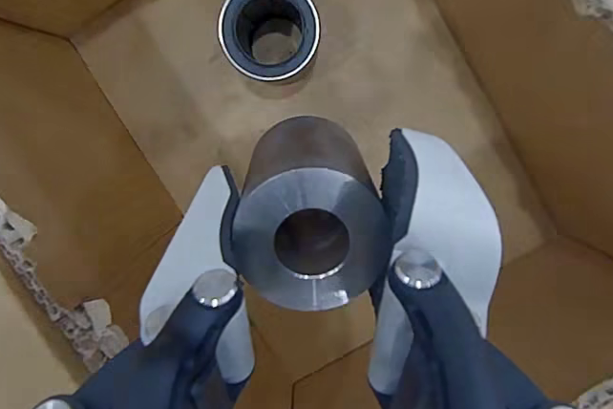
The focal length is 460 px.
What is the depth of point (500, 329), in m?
0.255
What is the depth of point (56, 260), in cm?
17.4
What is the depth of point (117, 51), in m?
0.293
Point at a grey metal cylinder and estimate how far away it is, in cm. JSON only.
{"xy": [310, 226], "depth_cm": 10.4}
